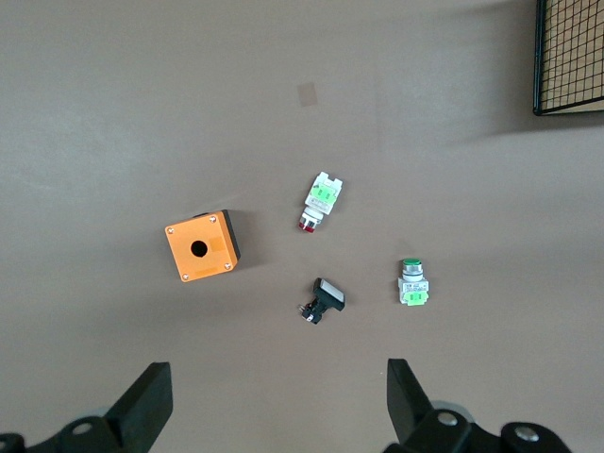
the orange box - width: 8.3 centimeters
